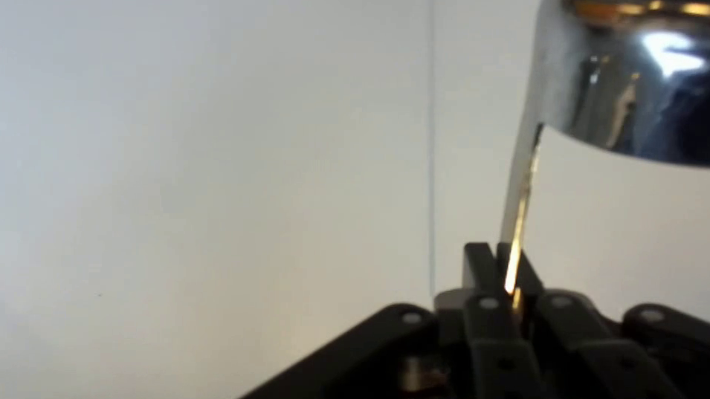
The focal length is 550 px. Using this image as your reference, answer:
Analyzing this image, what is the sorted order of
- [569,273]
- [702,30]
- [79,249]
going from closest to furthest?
[702,30]
[79,249]
[569,273]

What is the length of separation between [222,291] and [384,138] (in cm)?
15.5

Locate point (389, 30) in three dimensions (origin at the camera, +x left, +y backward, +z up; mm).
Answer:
(-25, -384, 118)

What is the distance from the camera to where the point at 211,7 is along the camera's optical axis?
371 millimetres

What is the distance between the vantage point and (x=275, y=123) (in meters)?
0.38

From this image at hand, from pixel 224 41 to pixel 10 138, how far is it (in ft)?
0.49

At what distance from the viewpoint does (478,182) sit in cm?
39.8

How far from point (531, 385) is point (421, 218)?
307 mm

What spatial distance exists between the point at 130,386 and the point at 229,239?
120mm

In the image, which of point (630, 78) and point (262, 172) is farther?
point (262, 172)

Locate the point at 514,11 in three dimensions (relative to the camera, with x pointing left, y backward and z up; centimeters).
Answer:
(-11.5, -39.3, 13.6)

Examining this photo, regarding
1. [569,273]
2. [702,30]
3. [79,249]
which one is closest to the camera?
[702,30]

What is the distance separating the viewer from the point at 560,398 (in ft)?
0.35

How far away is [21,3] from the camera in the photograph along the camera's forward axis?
0.36 m

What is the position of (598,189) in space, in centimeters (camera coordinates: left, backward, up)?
(-18.7, -40.9, 0.7)

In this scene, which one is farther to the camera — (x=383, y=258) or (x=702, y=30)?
(x=383, y=258)

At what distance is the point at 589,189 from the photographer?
1.339 ft

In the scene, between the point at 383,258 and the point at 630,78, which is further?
the point at 383,258

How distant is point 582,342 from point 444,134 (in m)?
0.30

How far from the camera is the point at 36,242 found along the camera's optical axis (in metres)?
0.37

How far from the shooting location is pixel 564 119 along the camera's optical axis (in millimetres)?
107

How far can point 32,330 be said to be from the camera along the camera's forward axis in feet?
1.21

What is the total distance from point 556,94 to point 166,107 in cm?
31.3
